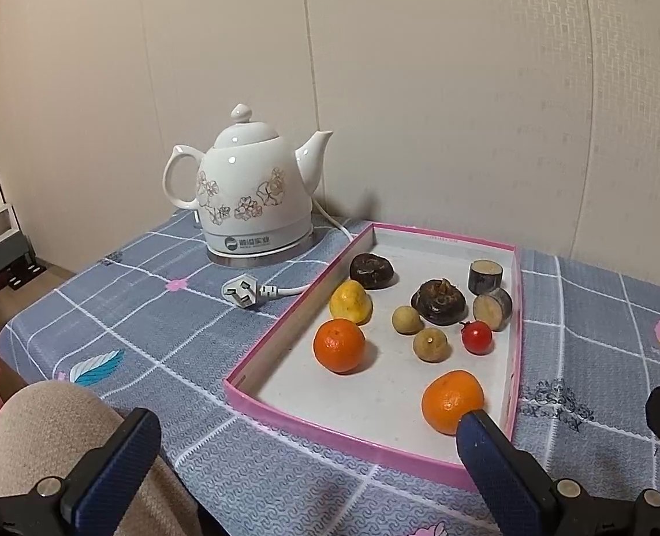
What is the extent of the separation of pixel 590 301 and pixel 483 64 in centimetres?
31.5

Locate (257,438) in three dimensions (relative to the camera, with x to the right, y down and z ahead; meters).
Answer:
(-0.049, 0.115, 0.218)

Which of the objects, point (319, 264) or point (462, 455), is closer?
point (462, 455)

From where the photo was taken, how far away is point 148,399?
0.813 ft

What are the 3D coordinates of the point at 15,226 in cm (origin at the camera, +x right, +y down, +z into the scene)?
(-193.4, -32.6, 156.0)

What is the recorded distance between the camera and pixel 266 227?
42.1cm

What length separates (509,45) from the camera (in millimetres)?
343

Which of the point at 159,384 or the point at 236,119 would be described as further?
the point at 236,119

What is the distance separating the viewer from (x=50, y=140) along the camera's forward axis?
944mm

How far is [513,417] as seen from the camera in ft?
0.659

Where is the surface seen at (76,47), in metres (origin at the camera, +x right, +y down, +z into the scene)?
(-0.699, -0.663, 0.678)

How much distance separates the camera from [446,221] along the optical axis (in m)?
0.500

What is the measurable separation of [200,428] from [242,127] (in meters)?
0.350

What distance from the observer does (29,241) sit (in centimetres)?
158.0

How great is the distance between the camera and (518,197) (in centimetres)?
43.2

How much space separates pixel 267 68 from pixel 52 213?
1.300 metres

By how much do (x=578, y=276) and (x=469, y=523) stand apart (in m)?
0.353

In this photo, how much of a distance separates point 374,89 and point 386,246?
226 mm

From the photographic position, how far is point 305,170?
435 mm

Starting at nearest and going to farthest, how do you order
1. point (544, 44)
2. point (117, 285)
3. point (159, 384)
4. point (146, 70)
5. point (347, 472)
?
point (347, 472) → point (159, 384) → point (544, 44) → point (117, 285) → point (146, 70)

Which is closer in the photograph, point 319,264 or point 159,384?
point 159,384

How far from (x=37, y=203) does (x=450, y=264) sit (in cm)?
177.4

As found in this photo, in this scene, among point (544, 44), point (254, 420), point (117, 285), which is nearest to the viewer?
point (254, 420)
